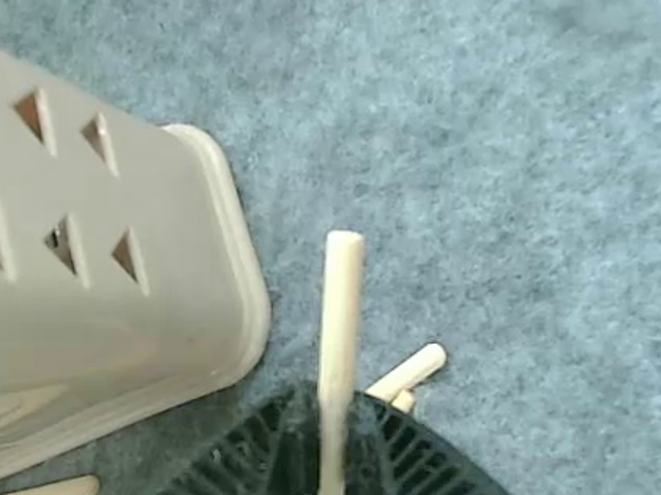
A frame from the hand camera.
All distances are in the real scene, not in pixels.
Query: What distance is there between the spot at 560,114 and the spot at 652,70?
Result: ~20mm
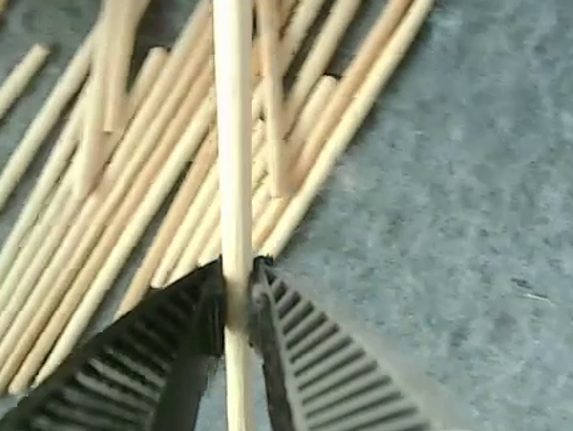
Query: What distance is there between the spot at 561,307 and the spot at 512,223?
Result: ~30mm
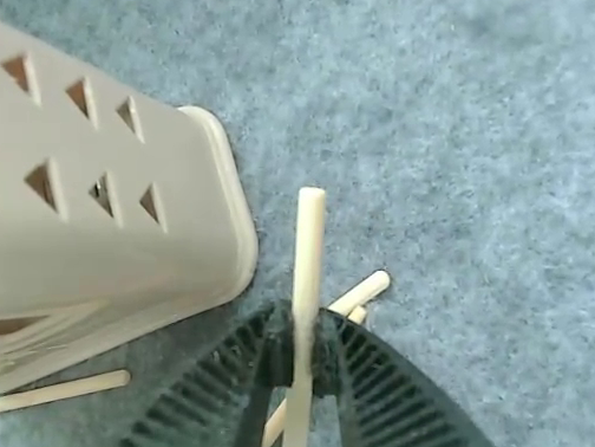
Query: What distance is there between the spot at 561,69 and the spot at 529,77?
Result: ~8mm
